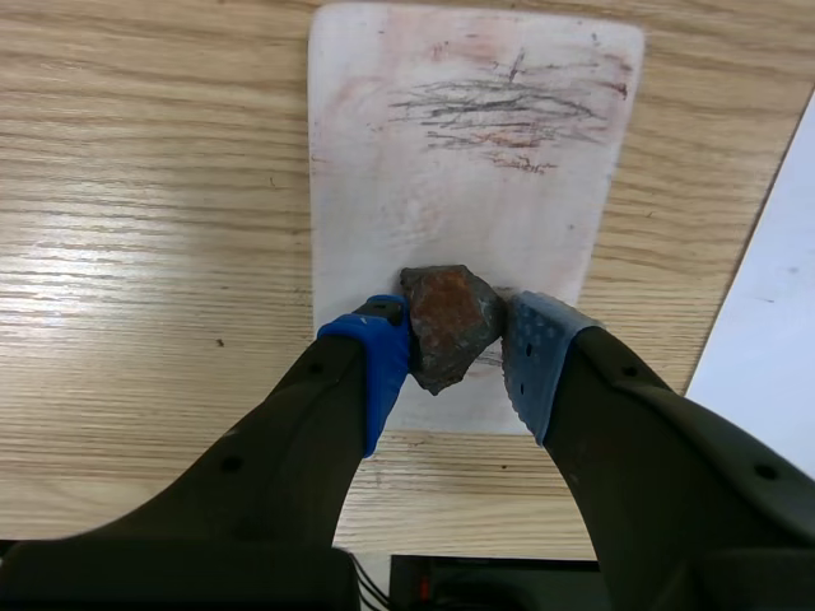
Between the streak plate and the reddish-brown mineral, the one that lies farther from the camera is the reddish-brown mineral.
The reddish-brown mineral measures 2.4 cm across.
